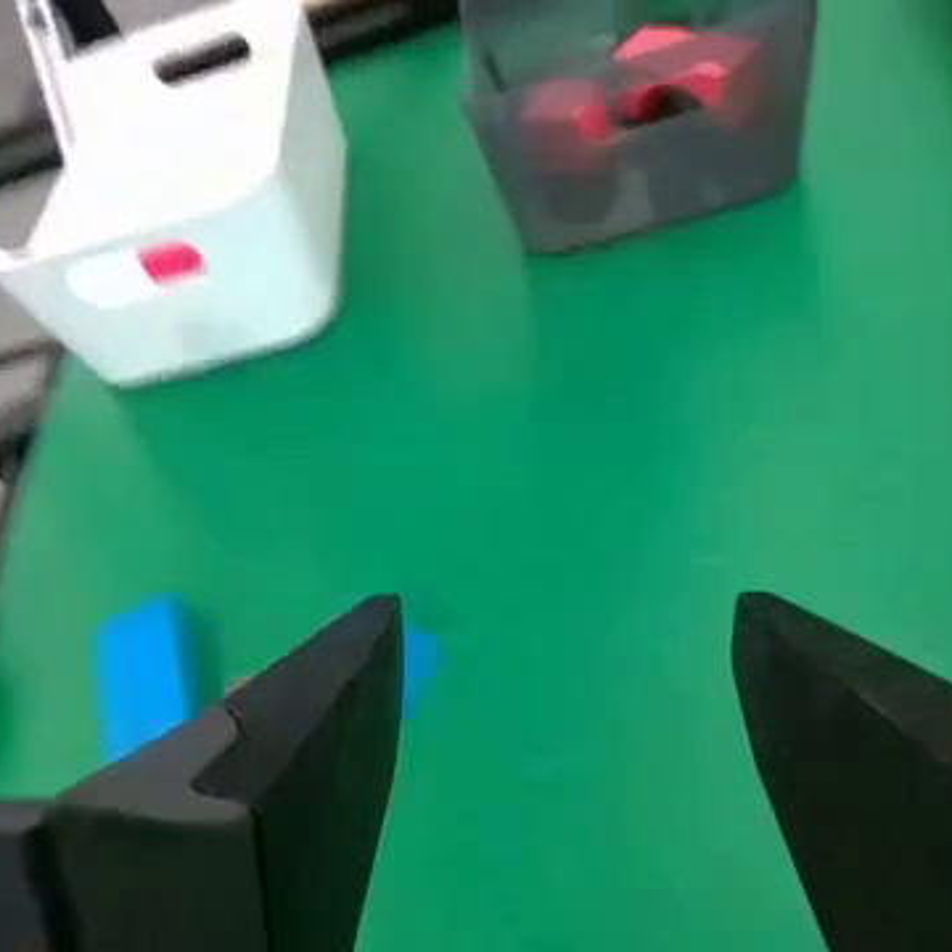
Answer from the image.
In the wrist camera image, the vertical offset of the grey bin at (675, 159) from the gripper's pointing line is 2.2 inches up.
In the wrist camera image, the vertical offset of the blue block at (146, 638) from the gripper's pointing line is 3.6 inches down.
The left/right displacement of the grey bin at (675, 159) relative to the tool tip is 2.4 inches right.
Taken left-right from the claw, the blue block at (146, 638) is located 4.8 inches left.
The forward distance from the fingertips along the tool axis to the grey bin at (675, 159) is 9.8 inches.
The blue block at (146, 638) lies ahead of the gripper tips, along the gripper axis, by 5.8 inches.
